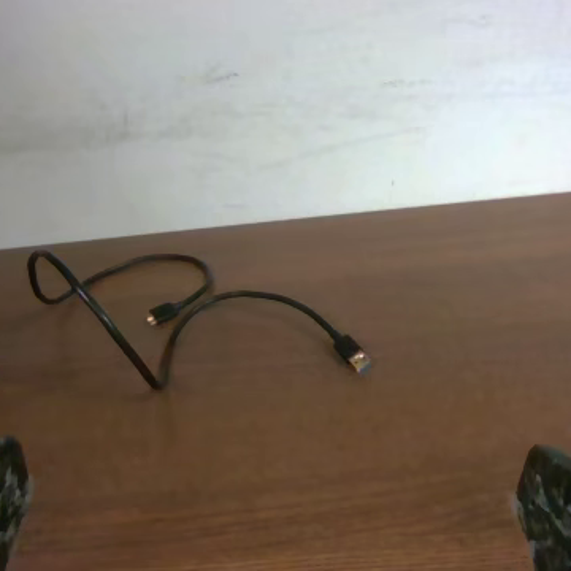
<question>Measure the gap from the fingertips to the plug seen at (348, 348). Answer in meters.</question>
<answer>0.295</answer>
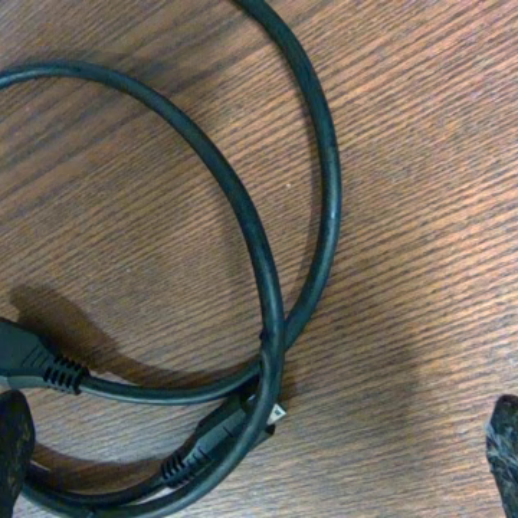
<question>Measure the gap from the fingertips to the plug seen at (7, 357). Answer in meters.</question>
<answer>0.111</answer>
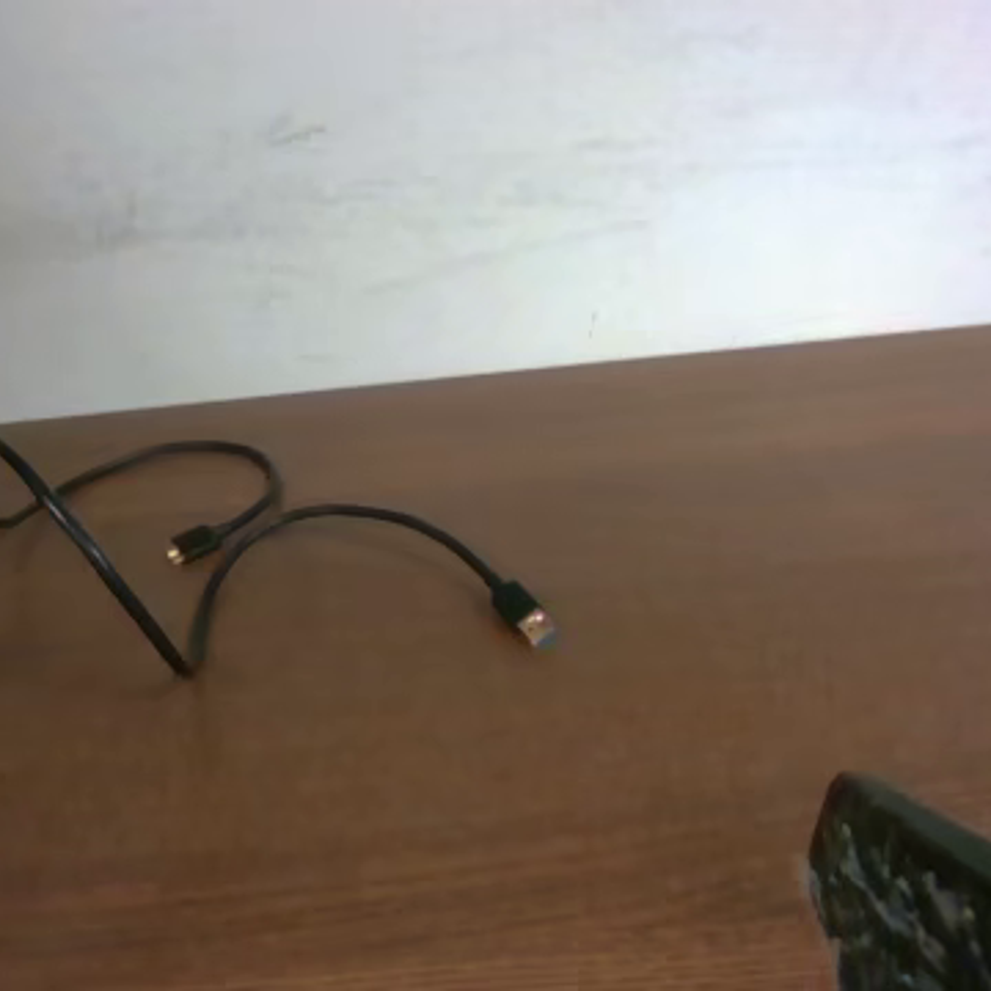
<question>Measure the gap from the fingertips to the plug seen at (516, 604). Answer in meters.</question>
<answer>0.294</answer>
